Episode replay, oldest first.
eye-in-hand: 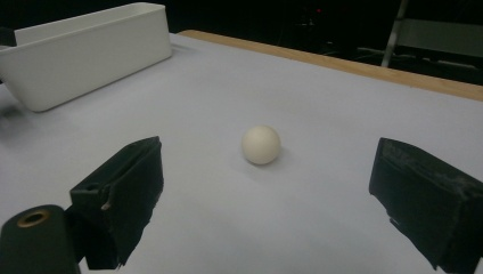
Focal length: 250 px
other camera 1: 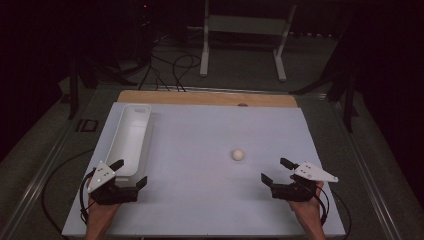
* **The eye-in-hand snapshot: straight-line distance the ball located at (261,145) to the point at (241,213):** 7 cm
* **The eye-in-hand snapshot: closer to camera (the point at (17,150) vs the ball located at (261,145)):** the ball located at (261,145)
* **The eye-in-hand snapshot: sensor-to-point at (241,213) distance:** 22 cm
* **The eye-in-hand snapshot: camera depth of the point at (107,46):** 40 cm
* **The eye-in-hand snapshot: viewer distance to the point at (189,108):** 36 cm
